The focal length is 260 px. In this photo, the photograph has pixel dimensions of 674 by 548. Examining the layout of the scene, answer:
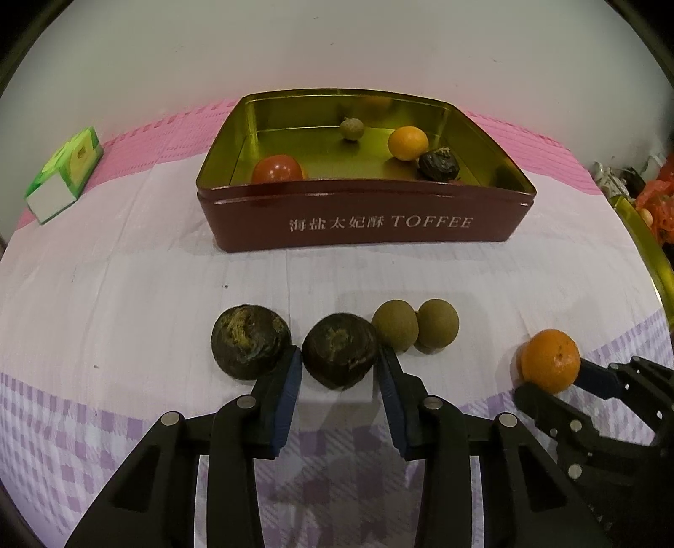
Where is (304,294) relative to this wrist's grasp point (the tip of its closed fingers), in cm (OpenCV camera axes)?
(-1.9, -2.9, 1.5)

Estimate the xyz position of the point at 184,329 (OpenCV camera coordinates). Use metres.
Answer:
(-0.088, 0.025, 0.128)

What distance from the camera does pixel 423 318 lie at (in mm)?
123

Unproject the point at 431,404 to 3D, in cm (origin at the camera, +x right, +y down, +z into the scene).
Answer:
(3.0, 3.9, 7.4)

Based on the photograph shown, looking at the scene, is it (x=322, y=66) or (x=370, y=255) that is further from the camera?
(x=322, y=66)

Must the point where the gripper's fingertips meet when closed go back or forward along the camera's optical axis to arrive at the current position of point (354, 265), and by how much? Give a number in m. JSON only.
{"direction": "forward", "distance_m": 0.027}

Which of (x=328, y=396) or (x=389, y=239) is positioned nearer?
(x=328, y=396)

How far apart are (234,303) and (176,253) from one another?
65 millimetres

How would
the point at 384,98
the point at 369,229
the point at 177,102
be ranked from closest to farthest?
the point at 369,229
the point at 384,98
the point at 177,102

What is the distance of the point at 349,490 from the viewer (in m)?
0.093

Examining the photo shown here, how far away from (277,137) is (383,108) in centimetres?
12.1

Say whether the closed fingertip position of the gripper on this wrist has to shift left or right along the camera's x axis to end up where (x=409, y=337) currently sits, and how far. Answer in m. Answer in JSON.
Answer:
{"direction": "right", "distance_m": 0.033}

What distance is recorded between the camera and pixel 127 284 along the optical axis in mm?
139

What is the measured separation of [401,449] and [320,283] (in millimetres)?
102

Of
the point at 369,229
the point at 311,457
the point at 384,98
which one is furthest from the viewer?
the point at 384,98

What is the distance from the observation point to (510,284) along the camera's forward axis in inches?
6.25

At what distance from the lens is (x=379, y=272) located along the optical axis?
0.156 metres

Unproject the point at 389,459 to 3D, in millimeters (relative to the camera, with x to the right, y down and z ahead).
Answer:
(25, 83, 102)

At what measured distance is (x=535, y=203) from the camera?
0.719 ft

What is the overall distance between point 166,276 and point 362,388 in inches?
5.51

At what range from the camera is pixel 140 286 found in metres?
0.139

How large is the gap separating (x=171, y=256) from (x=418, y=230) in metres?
0.169

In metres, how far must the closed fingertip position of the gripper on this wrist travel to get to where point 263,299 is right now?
0.051

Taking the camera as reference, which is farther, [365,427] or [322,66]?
[322,66]

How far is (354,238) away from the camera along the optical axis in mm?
161

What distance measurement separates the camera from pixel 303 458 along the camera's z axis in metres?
0.101

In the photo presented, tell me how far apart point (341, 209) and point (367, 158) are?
117 millimetres
